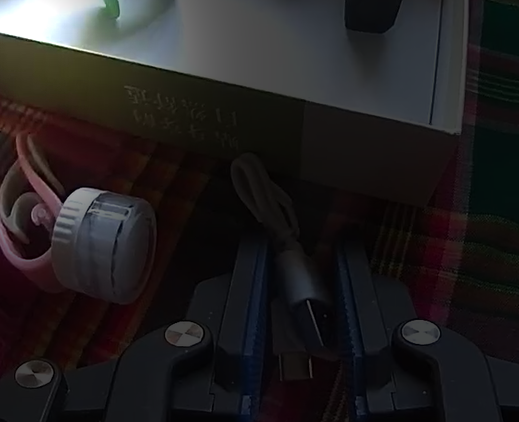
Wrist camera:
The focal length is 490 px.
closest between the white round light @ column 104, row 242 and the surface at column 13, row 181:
the white round light @ column 104, row 242
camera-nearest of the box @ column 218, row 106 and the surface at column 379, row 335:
the surface at column 379, row 335
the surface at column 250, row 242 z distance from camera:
0.115 metres
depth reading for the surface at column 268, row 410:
0.114 metres
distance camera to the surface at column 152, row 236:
0.129 metres
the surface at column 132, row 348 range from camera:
0.081 metres
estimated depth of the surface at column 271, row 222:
0.129 metres
